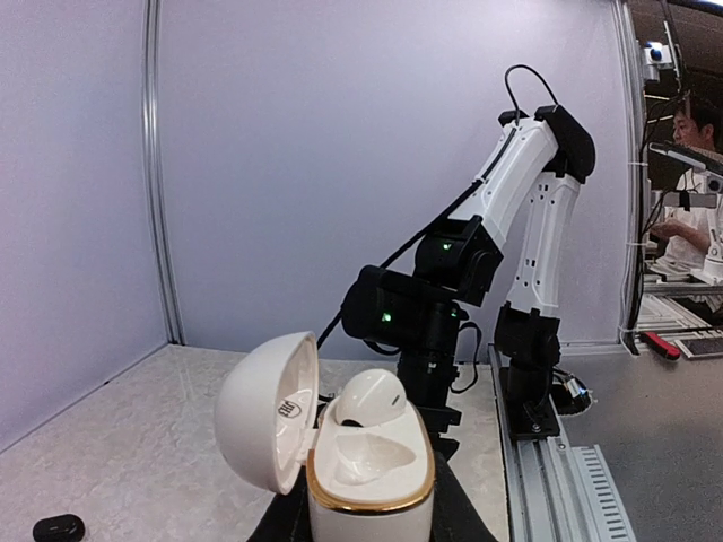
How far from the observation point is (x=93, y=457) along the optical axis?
430 mm

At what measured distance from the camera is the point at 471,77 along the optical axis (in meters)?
0.66

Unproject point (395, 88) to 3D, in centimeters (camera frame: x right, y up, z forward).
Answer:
(6.2, 34.2, 69.3)

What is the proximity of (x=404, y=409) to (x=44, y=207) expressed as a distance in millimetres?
753

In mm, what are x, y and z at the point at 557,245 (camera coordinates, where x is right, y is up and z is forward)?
(252, 34, 475)

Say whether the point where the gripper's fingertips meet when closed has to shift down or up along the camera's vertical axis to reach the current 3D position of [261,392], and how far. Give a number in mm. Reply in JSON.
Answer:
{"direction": "up", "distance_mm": 27}

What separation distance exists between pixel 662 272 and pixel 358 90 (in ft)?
3.68

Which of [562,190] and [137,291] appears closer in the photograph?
[562,190]

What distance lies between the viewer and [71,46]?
54.7cm

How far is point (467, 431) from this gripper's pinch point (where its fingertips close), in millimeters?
458

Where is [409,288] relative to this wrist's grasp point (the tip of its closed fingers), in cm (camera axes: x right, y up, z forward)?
(4.4, 3.4, 29.4)

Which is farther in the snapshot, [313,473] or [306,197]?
[306,197]

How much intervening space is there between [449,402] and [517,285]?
20.9cm

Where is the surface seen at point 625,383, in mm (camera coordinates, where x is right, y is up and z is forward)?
(436, -185, 546)

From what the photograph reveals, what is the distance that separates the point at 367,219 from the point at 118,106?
0.60 metres

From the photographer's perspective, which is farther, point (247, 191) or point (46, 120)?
point (247, 191)

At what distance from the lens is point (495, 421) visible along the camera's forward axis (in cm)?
51.3

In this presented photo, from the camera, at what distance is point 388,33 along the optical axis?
0.67 m

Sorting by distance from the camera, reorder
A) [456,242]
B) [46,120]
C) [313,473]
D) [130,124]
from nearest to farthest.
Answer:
[313,473] < [456,242] < [46,120] < [130,124]

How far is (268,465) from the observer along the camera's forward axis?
69mm

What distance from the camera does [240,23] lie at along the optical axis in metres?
0.72

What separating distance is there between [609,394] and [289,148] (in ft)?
2.40

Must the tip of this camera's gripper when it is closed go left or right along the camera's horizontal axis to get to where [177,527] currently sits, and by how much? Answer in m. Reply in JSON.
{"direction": "left", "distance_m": 0.199}

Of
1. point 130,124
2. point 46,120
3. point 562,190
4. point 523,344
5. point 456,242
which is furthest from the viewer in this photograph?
point 130,124

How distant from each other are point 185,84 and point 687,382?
1.17 m

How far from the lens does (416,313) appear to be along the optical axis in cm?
39.2

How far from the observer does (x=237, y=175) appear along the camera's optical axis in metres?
0.80
